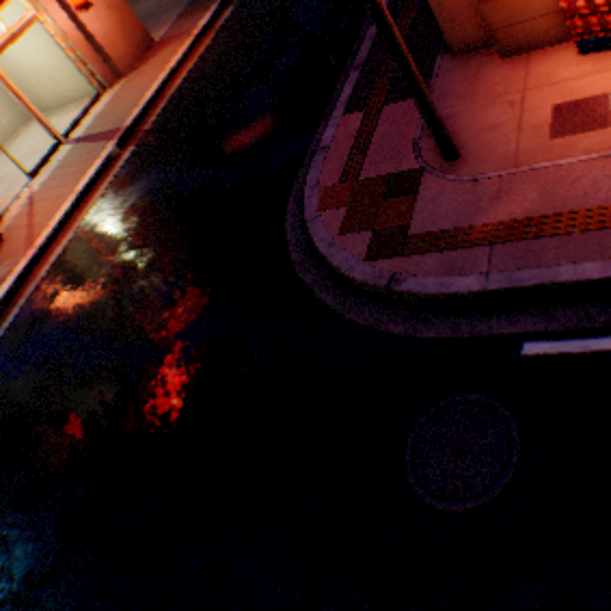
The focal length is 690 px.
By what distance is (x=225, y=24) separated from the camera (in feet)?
53.8

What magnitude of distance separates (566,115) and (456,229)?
2011mm

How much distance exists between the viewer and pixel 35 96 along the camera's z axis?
1762cm

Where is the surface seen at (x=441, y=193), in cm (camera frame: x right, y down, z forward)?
(163, -138, 800)

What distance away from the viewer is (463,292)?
22.8 feet

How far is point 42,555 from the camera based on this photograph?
8086 mm

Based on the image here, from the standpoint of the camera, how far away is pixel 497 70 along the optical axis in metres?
8.99

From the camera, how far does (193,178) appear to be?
11.9 meters

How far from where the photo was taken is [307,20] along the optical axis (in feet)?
46.0

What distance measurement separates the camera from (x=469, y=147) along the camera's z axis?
325 inches

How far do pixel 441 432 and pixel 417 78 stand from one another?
3811 mm

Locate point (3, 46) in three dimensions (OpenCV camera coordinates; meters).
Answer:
(-6.42, -5.62, 14.45)

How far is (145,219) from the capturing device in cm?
1179

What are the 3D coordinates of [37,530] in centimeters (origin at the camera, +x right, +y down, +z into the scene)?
(-284, 228, 837)

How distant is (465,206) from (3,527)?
6324mm

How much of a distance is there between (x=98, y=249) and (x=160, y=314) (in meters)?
2.84
